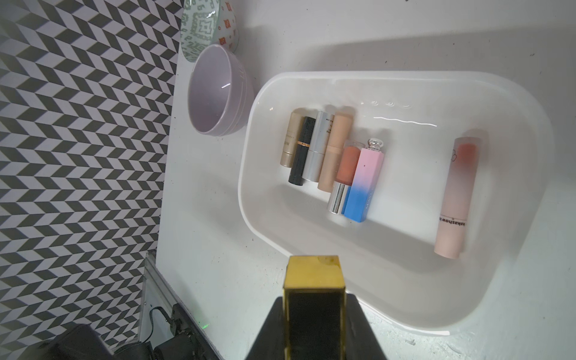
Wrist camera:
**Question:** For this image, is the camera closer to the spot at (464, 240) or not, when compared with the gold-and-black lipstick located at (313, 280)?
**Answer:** No

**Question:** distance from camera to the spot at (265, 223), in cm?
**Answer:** Around 24.5 centimetres

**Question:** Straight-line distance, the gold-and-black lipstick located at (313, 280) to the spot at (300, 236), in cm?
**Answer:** Around 16.8 centimetres

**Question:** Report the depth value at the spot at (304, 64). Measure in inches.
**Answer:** Around 10.5 inches

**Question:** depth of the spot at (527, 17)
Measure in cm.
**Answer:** Around 15.3 centimetres

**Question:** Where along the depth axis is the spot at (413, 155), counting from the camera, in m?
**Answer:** Around 0.194 metres

